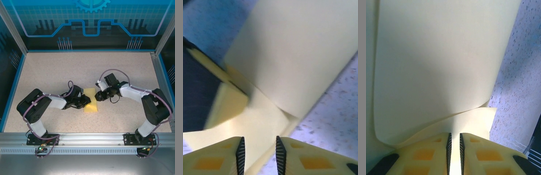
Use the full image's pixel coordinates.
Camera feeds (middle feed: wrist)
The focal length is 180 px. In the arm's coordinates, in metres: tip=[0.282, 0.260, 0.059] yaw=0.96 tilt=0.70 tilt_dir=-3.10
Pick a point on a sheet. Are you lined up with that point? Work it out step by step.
Sheet: pixel (306, 47)
Where the gripper would land if it went straight down: (290, 127)
Gap right in the image: about 0.014 m
Gap up in the image: about 0.064 m
Image right, in the arm's axes = (cos(yaw), sin(yaw)) = (cos(0.96), sin(0.96)) = (0.574, 0.819)
Image up, in the arm's axes = (-sin(yaw), cos(yaw)) = (-0.819, 0.574)
Move = gap right * image right + gap up * image up = 0.014 * (0.574, 0.819) + 0.064 * (-0.819, 0.574) = (-0.044, 0.048) m
New position = tip + move = (0.282, 0.260) + (-0.044, 0.048) = (0.238, 0.308) m
Length of the move = sqrt((-0.044)^2 + 0.048^2) = 0.065 m
Lined up (within 0.02 m)? 0.065 >= 0.02, so no
